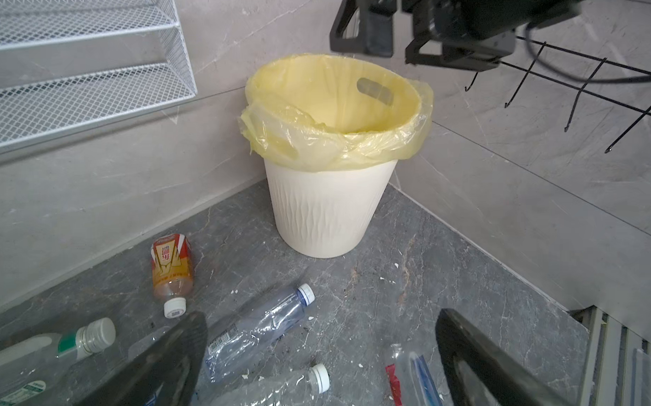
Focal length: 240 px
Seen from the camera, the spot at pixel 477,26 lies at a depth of 14.3 centimetres.
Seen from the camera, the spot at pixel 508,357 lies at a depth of 6.9 centimetres.
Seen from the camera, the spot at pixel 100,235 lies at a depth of 45.8 centimetres.
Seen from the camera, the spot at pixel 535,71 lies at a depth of 39.3 centimetres.
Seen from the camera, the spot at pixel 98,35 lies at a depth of 22.2 centimetres.
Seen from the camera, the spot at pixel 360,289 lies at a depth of 47.5 centimetres.
